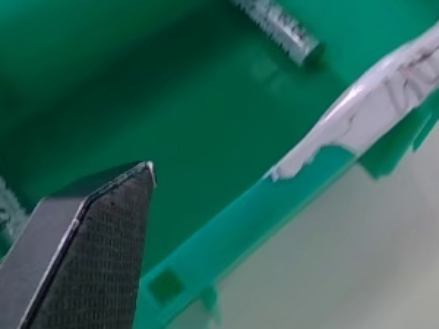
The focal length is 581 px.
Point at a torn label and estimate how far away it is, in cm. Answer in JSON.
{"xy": [404, 84], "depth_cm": 17.4}
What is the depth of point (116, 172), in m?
0.093
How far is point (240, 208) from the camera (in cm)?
15.2
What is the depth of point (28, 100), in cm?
21.9
